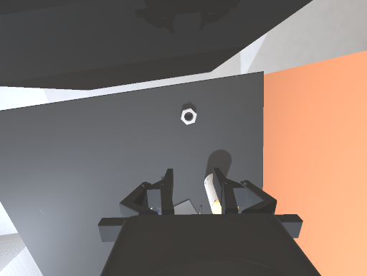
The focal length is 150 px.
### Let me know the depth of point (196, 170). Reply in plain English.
Its depth is about 46.7 cm.

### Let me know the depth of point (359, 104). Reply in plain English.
Its depth is about 39.2 cm.

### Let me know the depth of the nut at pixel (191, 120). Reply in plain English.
Its depth is about 40.7 cm.

